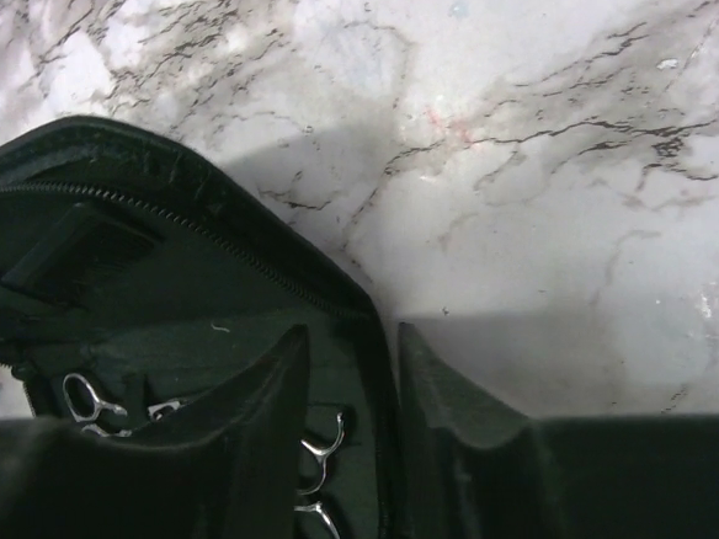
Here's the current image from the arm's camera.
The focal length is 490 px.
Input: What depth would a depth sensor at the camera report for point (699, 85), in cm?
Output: 10.2 cm
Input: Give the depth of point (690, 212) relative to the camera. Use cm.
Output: 10.7 cm
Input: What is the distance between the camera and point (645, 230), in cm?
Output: 11.3 cm
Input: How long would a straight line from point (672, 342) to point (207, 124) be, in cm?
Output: 15.9 cm
